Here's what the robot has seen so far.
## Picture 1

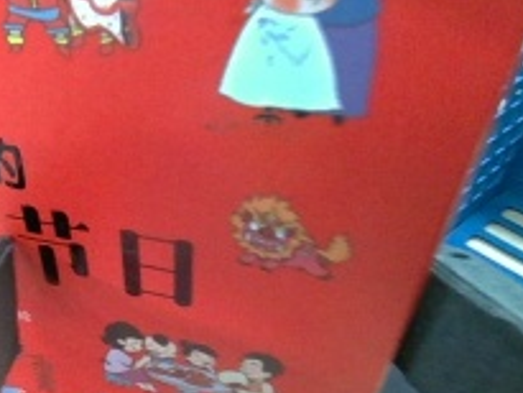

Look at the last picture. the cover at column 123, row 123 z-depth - 70 millimeters
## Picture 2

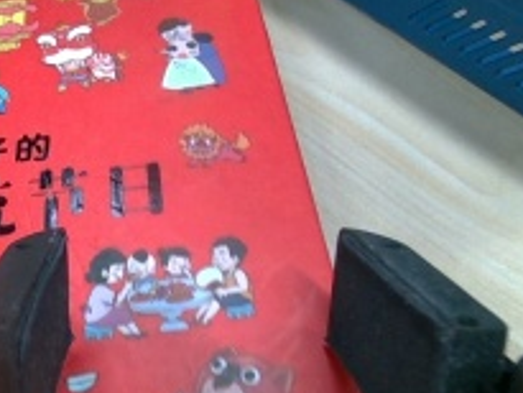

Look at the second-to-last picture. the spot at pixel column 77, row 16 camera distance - 63 millimeters
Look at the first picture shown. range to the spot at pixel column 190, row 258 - 81 millimeters
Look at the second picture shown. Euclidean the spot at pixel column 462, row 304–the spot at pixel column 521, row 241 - 92 millimeters
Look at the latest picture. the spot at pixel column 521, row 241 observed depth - 159 millimeters
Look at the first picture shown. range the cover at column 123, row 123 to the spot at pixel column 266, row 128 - 19 millimeters
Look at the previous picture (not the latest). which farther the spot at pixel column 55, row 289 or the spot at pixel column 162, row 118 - The spot at pixel column 55, row 289
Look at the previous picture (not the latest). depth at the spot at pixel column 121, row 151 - 73 millimeters
